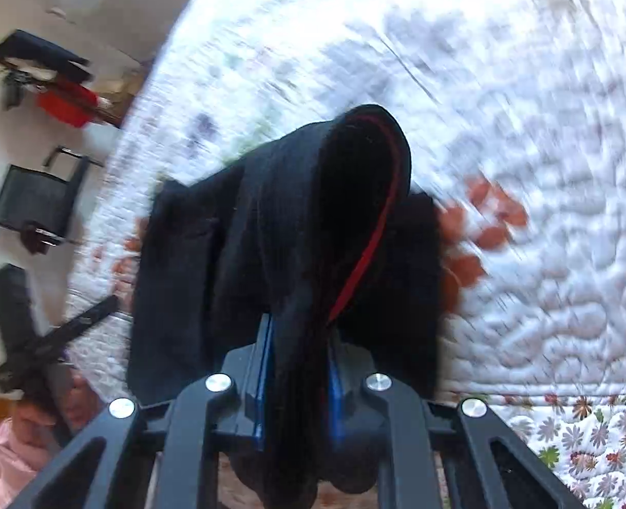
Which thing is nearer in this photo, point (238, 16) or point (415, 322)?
point (415, 322)

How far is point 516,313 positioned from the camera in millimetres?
140

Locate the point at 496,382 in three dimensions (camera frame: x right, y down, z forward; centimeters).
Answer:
(10.0, 6.9, 14.0)

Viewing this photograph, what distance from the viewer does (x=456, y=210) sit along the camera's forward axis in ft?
0.57

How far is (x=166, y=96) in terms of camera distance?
56.0cm

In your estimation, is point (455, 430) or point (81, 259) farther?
point (81, 259)

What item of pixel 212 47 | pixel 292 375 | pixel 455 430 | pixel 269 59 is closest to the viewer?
pixel 455 430

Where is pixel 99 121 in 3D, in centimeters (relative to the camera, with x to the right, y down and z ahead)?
(-147.9, -92.5, 168.6)

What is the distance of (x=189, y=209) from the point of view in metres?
0.29

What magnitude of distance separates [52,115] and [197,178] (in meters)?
2.16

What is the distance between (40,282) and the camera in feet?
4.83

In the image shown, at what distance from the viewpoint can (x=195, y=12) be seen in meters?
0.78

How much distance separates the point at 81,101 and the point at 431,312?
2297 mm

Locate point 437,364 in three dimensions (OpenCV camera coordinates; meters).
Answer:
(0.070, 0.062, 0.160)

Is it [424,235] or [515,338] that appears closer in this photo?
[515,338]

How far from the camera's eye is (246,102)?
0.35 m

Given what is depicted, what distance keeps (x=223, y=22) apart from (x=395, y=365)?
0.79 meters

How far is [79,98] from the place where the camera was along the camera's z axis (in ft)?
4.76

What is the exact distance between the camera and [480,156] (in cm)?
17.1

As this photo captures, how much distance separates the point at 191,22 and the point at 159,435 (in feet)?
3.59

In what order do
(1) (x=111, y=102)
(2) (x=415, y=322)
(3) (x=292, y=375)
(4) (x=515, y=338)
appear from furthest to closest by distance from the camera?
1. (1) (x=111, y=102)
2. (2) (x=415, y=322)
3. (4) (x=515, y=338)
4. (3) (x=292, y=375)

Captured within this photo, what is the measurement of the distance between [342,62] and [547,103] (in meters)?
0.20

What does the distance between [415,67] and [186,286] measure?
0.903ft
